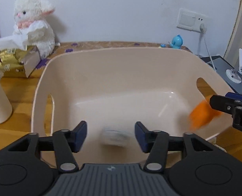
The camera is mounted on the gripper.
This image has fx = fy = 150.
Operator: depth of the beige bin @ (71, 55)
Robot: About 23.6 cm.
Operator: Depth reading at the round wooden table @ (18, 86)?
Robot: About 32.6 cm.
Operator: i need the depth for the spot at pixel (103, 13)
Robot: About 47.5 cm.
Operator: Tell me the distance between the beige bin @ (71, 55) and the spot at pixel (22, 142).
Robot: About 19.2 cm.
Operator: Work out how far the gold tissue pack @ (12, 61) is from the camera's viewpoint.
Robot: About 32.5 cm.
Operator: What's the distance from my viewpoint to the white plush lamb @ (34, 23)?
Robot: About 35.0 cm.
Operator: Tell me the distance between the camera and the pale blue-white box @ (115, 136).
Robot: About 23.4 cm.
